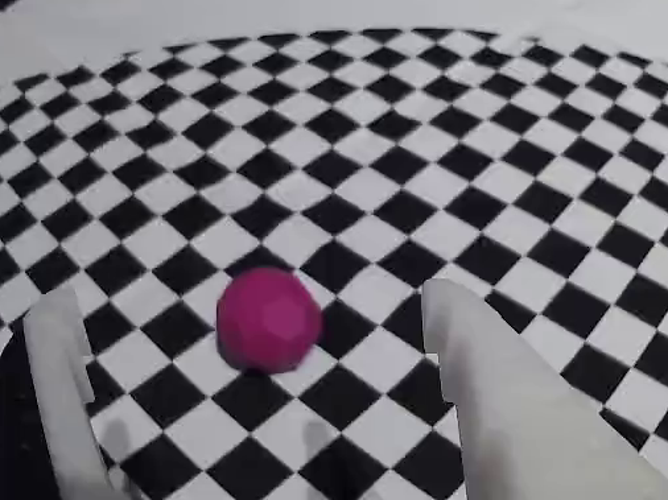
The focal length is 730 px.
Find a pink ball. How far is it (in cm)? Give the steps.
Pixel: (267, 314)
Edges: (217, 319), (321, 319)
Size in pixels = 321 - 217 = 104 px
Actual size ~ 3.3 cm
Distance = focal length * actual size / size in pixels = 730 * 3.3 / 104 = 23.2 cm
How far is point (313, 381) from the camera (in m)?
0.23
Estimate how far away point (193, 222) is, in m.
0.29
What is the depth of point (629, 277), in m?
0.26
